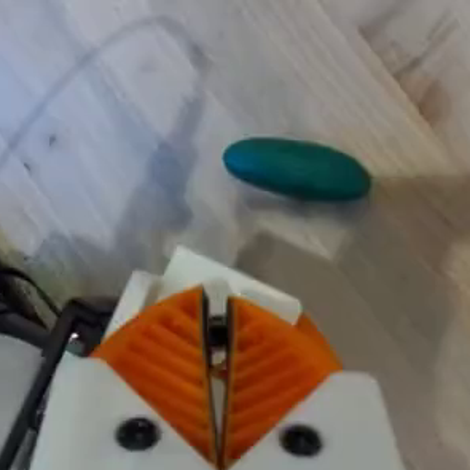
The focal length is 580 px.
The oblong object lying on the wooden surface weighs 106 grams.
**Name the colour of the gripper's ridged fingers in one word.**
Orange

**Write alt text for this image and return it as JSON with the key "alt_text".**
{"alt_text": "View from above a white gripper with ridged orange fingers, facing an oblong blue-green object on a light wood surface."}

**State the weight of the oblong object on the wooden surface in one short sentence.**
The oblong object weighs 106 grams.

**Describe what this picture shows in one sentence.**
A white and orange gripper points toward a smooth, elongated teal-green object lying on a pale wooden surface crossed by shadows.

**How broad is the object at 297,166? Reply in plain English.**
The span of the object at 297,166 from edge to edge is 34mm.

